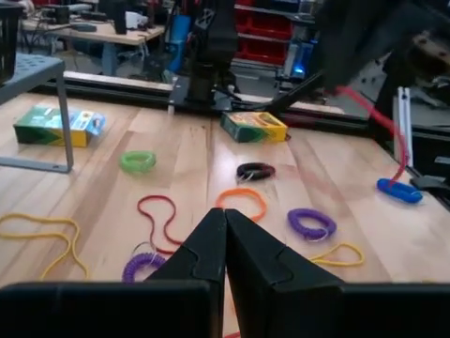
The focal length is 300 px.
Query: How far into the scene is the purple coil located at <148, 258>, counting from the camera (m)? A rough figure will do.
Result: 0.27 m.
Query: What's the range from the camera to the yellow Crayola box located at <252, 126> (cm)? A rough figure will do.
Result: 52 cm.
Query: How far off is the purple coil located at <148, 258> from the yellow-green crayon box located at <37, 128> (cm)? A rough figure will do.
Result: 27 cm.
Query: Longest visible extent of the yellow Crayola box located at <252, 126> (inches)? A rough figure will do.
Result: 4 in.
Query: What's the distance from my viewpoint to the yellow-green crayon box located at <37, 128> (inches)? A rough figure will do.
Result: 17 in.
